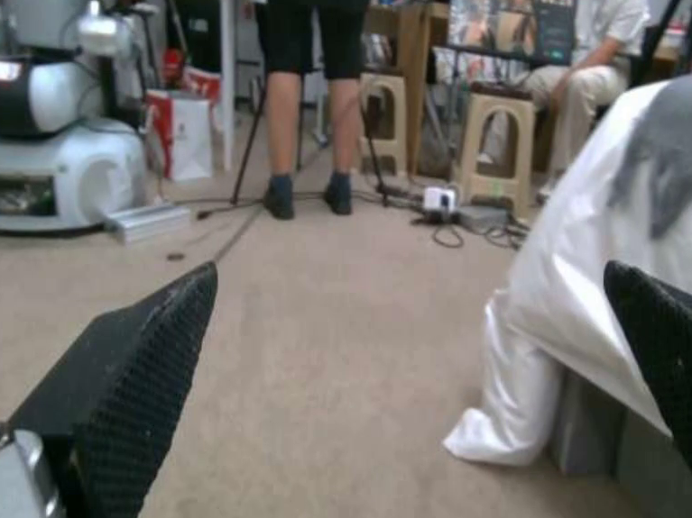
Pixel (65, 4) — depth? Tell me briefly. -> The distance between the lens and pixel (65, 4) is 1.363 m.
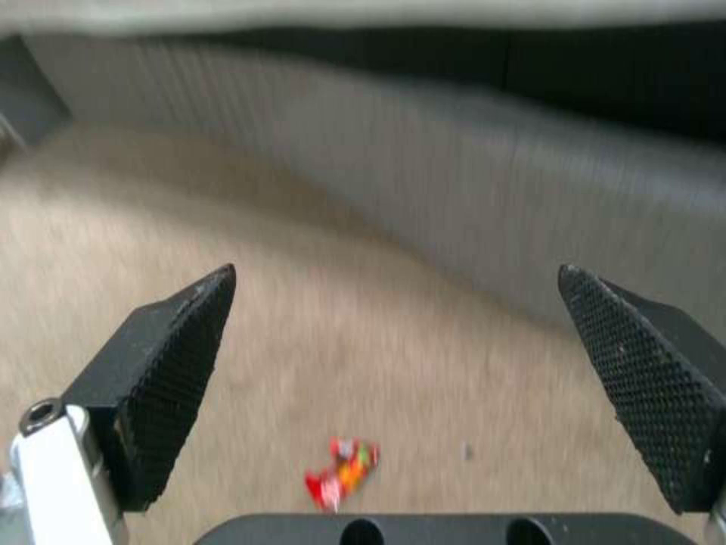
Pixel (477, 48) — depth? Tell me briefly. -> The distance between the lens and pixel (477, 48) is 0.314 m.
